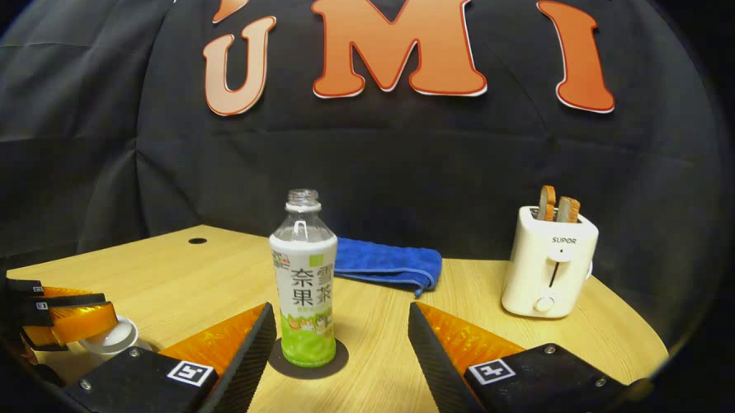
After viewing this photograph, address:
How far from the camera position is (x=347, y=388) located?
0.695 ft

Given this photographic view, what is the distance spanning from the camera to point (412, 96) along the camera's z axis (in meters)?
0.49

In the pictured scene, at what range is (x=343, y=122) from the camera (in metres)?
0.55

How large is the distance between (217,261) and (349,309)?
12.91 inches

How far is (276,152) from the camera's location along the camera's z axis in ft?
2.00

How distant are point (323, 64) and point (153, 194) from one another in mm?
759

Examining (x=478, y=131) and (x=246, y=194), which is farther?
(x=246, y=194)

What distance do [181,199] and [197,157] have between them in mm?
175

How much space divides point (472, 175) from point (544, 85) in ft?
0.91

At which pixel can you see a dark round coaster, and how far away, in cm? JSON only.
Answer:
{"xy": [305, 372], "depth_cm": 23.0}

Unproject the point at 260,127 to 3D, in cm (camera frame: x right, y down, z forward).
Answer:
(-26.9, -22.7, 60.4)

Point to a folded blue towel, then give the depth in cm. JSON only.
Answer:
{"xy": [387, 266], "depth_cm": 46.8}

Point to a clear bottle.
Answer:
(304, 279)

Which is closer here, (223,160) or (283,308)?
(283,308)

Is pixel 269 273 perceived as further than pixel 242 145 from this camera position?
No

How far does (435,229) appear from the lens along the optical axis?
1.832 feet

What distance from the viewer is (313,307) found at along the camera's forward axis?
0.21 metres

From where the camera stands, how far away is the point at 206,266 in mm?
472

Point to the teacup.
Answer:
[110,340]

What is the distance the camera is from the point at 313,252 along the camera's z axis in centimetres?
19.7

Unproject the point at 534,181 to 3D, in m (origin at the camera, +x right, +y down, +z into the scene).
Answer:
(0.346, -0.051, 0.464)

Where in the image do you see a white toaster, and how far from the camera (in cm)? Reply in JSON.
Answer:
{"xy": [548, 262], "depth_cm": 29.4}

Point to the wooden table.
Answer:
[370,410]
